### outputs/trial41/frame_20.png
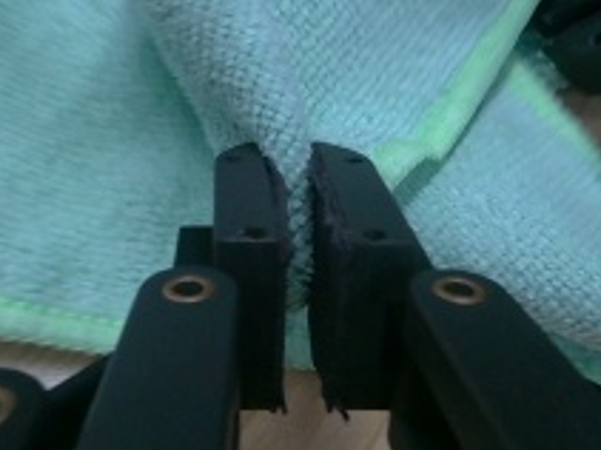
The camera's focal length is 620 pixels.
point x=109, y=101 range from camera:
0.134 m
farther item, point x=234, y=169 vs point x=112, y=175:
point x=112, y=175
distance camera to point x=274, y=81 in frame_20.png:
0.105 m
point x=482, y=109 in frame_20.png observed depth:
0.123 m
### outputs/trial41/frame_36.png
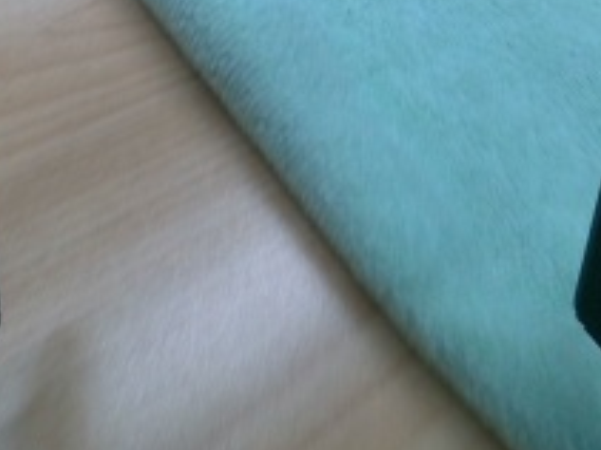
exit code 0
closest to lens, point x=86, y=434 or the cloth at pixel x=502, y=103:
point x=86, y=434
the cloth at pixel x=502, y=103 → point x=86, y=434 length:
0.115 m
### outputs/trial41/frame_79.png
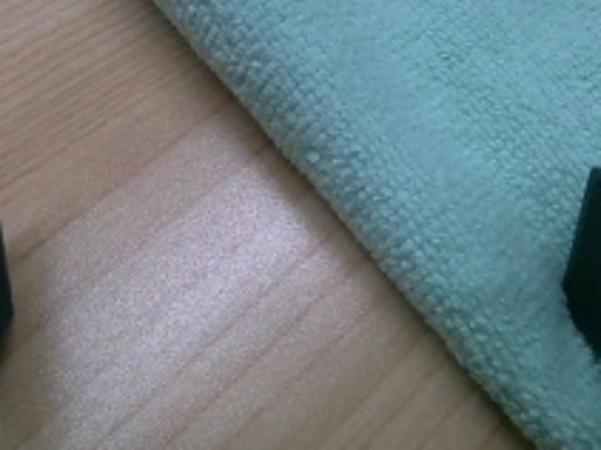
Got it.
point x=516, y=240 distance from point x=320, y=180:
0.031 m
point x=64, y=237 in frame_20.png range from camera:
0.115 m
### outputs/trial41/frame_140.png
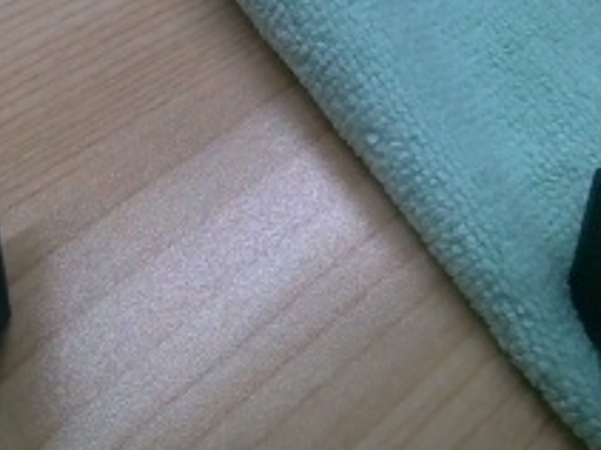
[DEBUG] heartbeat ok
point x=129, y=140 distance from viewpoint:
0.107 m
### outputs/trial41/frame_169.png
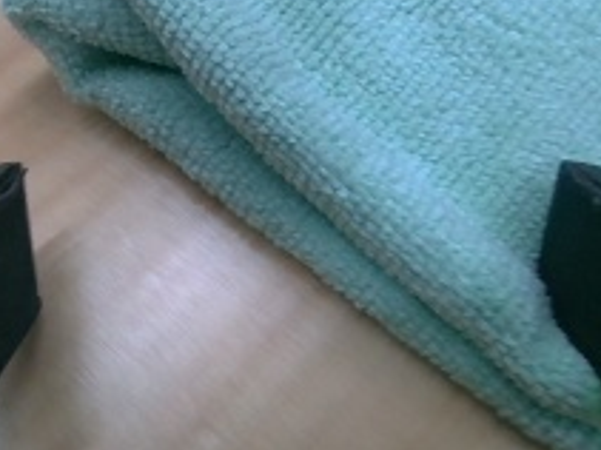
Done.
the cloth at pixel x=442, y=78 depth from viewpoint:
0.102 m
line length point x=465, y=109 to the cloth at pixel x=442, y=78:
0.006 m
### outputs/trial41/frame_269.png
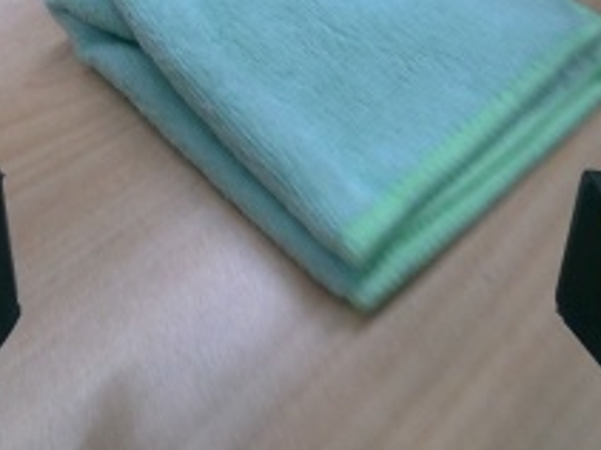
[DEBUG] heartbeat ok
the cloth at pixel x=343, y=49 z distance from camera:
0.163 m
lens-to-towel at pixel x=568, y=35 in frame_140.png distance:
0.115 m
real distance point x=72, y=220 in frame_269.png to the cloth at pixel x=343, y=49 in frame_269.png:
0.083 m
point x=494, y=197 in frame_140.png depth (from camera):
0.098 m
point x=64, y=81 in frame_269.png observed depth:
0.175 m
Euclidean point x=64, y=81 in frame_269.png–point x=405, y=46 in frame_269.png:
0.098 m
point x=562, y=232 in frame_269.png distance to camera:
0.170 m
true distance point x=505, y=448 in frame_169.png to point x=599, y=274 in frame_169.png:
0.032 m
